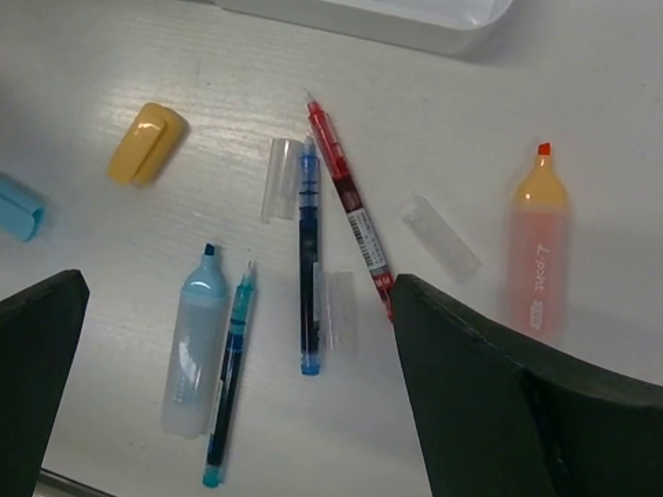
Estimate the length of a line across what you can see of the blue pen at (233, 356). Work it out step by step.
Real span: about 12.3 cm
Endpoints: (211, 488), (250, 263)
Apparent span = sqrt((250 - 211)^2 + (488 - 263)^2) = 228 px
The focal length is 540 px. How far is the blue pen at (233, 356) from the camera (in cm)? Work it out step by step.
Distance = focal length * real span / apparent span = 540 * 12.3 / 228 = 29.1 cm
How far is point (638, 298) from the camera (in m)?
0.24
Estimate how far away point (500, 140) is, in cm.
25.2
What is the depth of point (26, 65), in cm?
30.6
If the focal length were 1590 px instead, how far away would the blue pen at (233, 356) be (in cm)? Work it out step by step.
Distance = focal length * real span / apparent span = 1590 * 12.3 / 228 = 85.8 cm
